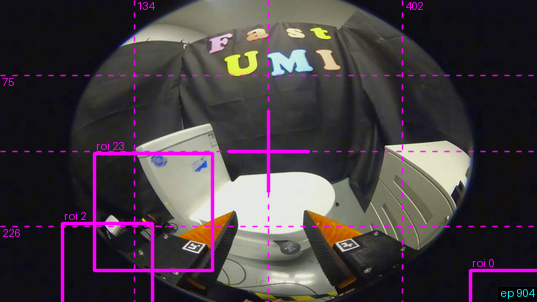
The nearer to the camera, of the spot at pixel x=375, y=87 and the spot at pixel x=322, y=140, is the spot at pixel x=375, y=87.
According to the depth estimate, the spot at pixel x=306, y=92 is 36.6 inches from the camera.
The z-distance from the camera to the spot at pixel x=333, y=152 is 42.2 inches.
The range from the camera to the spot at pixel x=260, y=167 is 46.4 inches.
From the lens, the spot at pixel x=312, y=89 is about 35.9 inches away.
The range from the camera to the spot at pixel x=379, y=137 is 29.4 inches.
